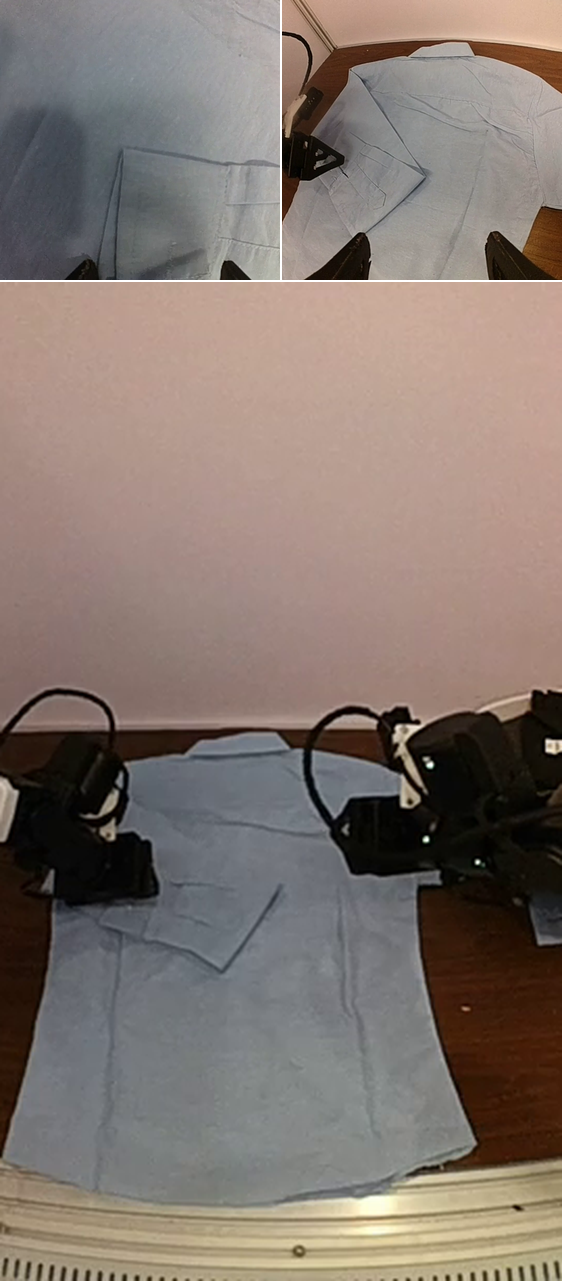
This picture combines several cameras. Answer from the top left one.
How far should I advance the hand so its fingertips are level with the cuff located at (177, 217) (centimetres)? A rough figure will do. 2 centimetres
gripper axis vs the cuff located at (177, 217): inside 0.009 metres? no
